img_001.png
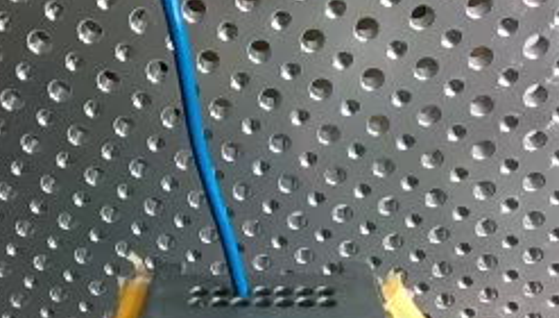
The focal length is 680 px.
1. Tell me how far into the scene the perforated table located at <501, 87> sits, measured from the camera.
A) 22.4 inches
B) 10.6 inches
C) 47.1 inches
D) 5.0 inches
B
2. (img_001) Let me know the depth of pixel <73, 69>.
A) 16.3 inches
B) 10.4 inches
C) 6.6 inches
B
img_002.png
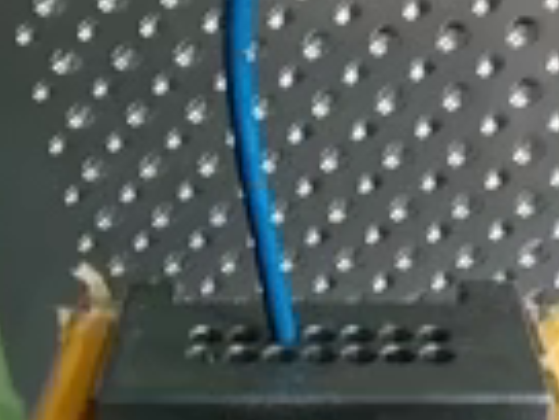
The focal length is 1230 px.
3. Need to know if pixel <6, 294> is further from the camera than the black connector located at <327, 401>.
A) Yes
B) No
A
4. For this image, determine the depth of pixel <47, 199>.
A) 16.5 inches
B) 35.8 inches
A
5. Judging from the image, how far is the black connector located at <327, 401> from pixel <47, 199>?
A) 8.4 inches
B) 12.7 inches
B
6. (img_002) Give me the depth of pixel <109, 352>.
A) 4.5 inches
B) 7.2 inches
A
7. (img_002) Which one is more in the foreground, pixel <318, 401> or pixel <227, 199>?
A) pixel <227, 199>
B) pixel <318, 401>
B
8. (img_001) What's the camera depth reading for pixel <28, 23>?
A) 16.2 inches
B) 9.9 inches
B
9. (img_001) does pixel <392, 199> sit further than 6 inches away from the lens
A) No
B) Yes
B
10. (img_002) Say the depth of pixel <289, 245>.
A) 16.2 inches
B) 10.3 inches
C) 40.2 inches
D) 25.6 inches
A
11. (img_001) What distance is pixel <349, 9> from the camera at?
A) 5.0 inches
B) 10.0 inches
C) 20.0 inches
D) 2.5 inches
B
